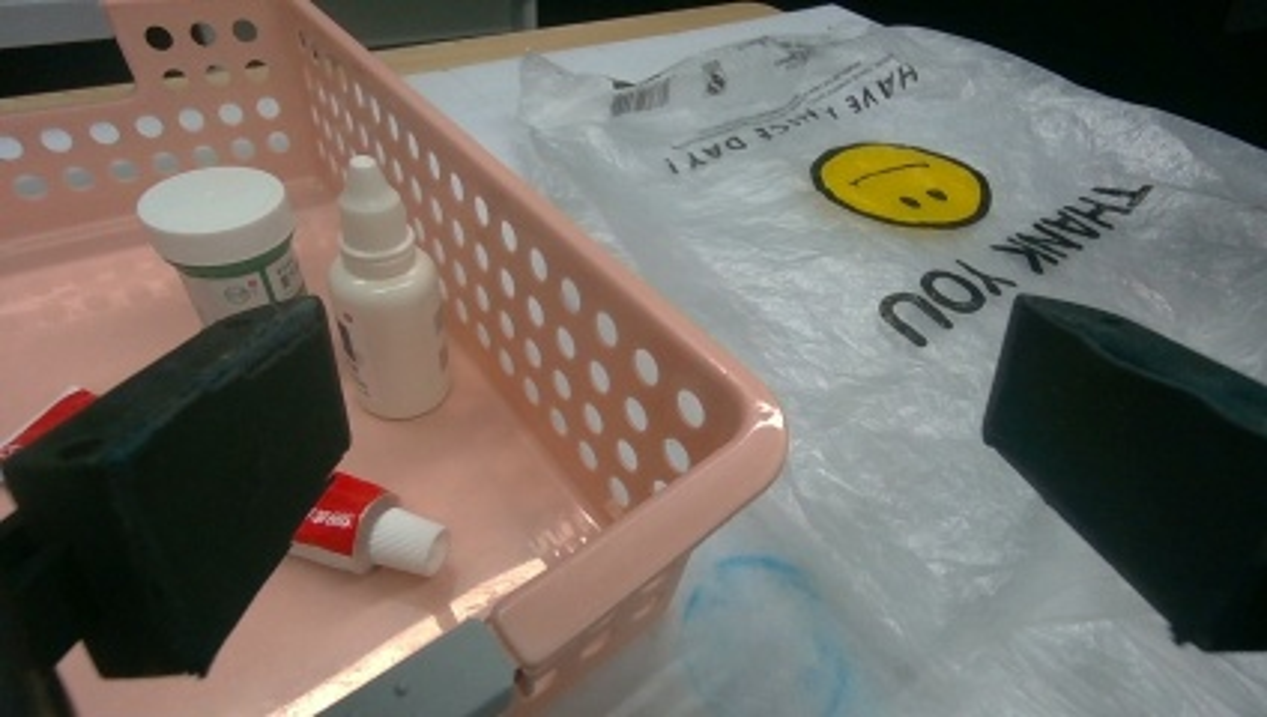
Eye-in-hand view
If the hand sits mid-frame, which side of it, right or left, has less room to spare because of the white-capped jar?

Left.

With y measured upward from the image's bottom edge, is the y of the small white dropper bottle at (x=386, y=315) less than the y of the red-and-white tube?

No.

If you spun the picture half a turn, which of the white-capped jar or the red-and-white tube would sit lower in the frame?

The white-capped jar.

